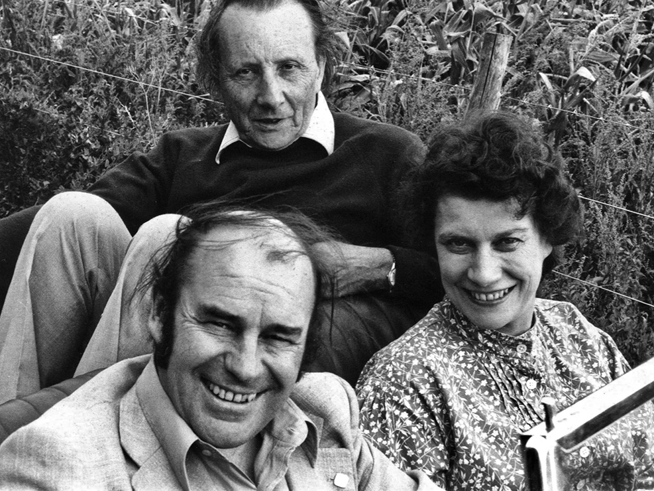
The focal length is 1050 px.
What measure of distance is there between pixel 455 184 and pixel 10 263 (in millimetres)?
1364

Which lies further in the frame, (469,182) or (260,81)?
(260,81)

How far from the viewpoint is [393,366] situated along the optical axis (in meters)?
2.76

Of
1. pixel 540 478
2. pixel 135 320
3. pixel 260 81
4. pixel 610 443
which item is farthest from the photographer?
pixel 260 81

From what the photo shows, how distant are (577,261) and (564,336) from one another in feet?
5.51

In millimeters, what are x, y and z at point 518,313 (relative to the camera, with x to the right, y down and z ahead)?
(527, 187, 2896)

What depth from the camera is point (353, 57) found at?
19.4ft

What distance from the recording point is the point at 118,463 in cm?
194

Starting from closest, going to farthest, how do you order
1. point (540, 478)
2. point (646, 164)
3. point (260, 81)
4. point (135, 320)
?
point (540, 478) → point (135, 320) → point (260, 81) → point (646, 164)

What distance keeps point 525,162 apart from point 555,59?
3.03 metres

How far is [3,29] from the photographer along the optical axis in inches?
226

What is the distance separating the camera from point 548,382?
2.89 m

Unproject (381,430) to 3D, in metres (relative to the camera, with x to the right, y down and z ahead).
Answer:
(0.14, 0.47, 2.66)

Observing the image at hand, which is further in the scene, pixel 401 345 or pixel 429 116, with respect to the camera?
pixel 429 116

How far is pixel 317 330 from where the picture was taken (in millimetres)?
2217

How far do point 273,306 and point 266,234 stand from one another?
0.15m

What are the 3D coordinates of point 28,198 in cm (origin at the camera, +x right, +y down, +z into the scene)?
(-149, -23, 528)

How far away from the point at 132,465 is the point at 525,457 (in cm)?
89

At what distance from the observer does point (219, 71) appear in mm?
3513

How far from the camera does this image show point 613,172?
4952 millimetres

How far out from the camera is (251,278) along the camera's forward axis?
6.62ft

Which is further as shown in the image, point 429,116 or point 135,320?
point 429,116

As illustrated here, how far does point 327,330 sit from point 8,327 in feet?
2.89
